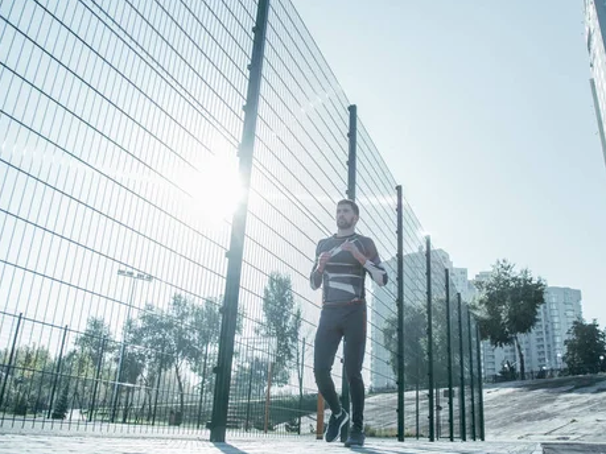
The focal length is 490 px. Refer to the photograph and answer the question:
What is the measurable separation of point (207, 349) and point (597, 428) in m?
17.2

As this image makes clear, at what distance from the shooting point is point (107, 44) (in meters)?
3.35

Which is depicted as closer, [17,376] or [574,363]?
[17,376]

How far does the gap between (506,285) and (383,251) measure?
40702 millimetres

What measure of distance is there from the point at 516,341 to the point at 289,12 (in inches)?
1762

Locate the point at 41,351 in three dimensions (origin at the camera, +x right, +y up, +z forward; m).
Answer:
(-1.83, -0.87, 3.50)

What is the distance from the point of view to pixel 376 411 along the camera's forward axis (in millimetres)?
12849

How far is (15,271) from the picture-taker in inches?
109

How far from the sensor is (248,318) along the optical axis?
168 inches

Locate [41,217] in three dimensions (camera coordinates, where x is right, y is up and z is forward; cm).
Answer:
(-150, 6, 286)

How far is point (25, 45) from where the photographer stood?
9.28 feet

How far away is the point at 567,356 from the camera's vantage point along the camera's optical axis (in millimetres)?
47919

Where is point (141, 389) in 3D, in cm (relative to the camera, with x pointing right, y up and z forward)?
(-124, -126, 384)

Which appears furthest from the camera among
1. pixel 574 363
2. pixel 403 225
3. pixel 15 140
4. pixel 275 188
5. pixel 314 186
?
pixel 574 363

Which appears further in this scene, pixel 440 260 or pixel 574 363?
pixel 574 363

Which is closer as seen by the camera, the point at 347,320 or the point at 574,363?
the point at 347,320

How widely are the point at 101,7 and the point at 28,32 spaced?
2.09ft

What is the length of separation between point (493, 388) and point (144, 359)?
114ft

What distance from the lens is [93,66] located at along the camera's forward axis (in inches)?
127

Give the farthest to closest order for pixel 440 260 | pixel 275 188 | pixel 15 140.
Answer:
pixel 440 260 → pixel 275 188 → pixel 15 140

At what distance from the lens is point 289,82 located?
5.46 meters

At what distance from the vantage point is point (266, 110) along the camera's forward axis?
483 centimetres

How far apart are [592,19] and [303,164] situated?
81.8 m
